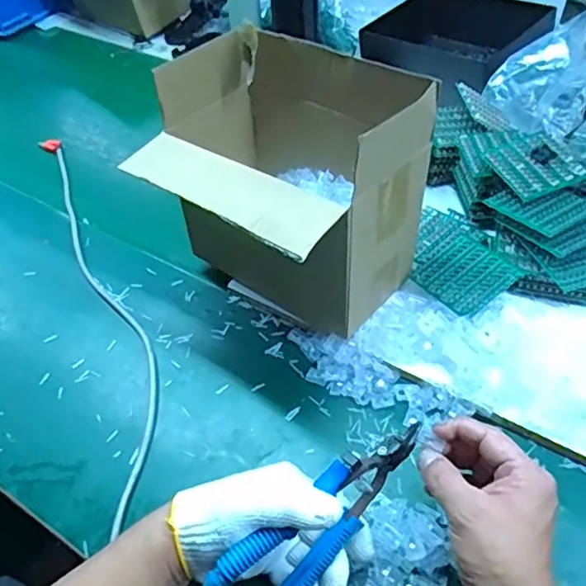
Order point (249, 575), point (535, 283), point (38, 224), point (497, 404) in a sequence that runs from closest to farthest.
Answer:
point (249, 575)
point (497, 404)
point (535, 283)
point (38, 224)

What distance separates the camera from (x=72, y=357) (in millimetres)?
639

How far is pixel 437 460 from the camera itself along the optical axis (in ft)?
1.470

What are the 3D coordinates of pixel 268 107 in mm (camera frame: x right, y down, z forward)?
(-27, -205, 665)

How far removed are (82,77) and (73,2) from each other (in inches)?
10.51

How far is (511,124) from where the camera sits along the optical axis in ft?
2.359

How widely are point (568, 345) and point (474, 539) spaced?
247mm

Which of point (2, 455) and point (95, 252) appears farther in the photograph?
point (95, 252)

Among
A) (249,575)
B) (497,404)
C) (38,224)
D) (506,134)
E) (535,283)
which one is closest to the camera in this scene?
(249,575)

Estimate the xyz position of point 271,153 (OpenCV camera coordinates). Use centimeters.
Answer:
(-2.5, -16.2, 70.2)

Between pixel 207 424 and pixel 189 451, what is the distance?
0.031 metres

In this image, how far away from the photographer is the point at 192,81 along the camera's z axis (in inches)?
23.59

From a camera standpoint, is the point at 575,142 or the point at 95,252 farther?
the point at 95,252

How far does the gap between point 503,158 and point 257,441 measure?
0.413 meters

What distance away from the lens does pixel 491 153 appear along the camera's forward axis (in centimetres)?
69.1

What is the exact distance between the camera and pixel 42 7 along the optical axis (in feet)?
4.079

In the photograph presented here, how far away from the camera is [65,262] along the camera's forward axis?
2.399 feet

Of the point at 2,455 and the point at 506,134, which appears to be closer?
the point at 2,455

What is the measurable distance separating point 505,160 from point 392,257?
0.641ft

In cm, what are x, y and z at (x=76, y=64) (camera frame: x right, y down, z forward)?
(-42.1, -44.3, 116.7)

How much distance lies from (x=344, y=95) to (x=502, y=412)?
0.344 metres

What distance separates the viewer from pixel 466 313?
0.601 metres

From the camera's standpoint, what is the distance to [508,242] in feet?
2.139
